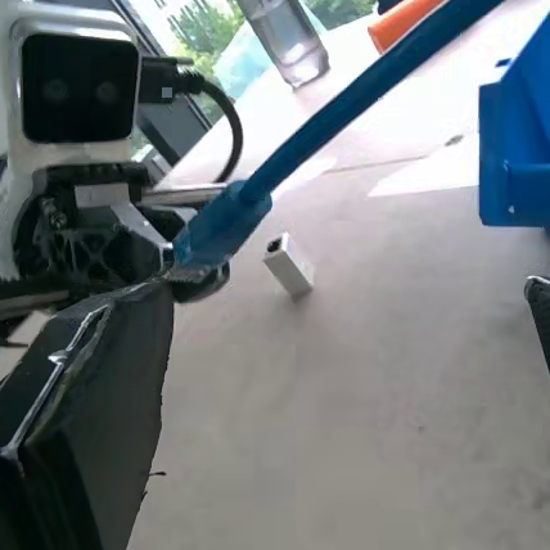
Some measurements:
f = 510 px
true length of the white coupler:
41 mm
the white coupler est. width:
23 mm
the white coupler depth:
318 mm
